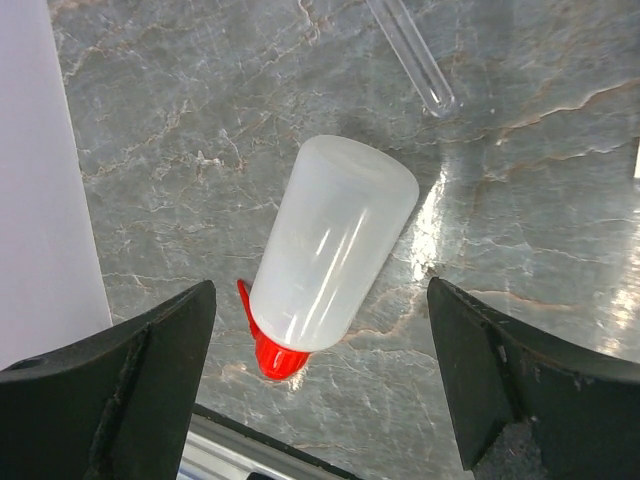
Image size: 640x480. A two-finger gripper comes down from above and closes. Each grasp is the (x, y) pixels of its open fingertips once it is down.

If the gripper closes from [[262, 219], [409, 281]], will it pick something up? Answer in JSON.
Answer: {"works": true}

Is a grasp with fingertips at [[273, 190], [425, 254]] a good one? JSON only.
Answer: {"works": true}

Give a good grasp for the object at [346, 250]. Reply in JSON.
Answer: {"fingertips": [[273, 211], [398, 283]]}

